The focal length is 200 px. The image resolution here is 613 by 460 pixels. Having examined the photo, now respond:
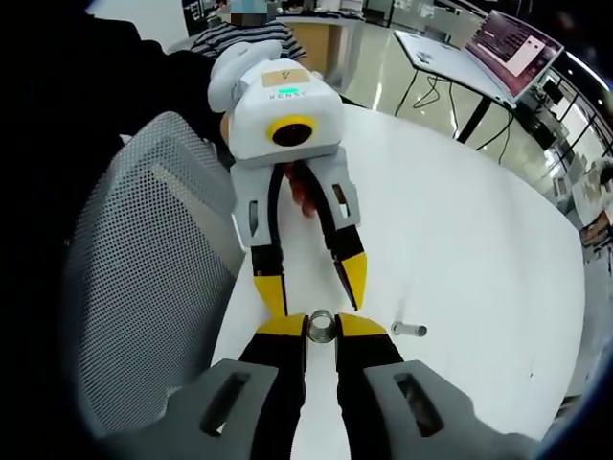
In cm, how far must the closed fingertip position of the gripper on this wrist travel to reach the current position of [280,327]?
4.1

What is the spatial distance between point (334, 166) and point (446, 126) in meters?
1.796

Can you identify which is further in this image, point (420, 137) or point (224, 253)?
point (420, 137)

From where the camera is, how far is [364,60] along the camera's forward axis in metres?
2.047

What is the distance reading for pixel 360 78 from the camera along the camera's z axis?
178.7cm

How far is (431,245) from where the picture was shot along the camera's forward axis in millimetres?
245

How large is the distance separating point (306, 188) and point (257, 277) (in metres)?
0.089

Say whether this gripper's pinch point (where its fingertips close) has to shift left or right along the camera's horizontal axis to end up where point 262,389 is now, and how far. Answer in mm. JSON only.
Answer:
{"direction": "left", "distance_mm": 19}

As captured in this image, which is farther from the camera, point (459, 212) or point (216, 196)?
point (459, 212)

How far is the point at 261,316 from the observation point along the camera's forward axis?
206 mm

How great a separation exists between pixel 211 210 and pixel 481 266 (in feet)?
1.258

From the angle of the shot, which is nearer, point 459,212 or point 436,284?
point 436,284

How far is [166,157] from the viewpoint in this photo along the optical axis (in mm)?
139

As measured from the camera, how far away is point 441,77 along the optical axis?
0.241m

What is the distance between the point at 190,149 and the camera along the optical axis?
0.521 feet

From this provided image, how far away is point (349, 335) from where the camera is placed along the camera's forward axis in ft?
0.264

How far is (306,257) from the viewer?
237 millimetres

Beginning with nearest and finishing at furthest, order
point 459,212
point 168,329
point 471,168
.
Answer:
1. point 168,329
2. point 459,212
3. point 471,168

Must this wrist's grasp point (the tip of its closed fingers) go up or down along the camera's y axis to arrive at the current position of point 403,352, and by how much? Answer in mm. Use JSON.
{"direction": "down", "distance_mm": 85}

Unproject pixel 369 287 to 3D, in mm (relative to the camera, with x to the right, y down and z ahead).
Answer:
(64, 71, 222)

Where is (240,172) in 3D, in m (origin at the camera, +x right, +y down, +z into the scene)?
(-0.054, -0.039, 0.139)

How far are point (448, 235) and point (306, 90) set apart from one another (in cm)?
27.3

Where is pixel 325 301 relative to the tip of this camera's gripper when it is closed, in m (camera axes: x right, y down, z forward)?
(0.008, 0.021, 0.090)

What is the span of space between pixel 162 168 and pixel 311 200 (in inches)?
5.73

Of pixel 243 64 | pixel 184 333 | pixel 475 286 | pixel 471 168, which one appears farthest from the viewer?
pixel 471 168

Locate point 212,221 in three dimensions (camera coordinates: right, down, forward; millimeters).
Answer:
(-119, -6, 215)

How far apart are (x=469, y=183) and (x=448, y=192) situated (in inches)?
2.90
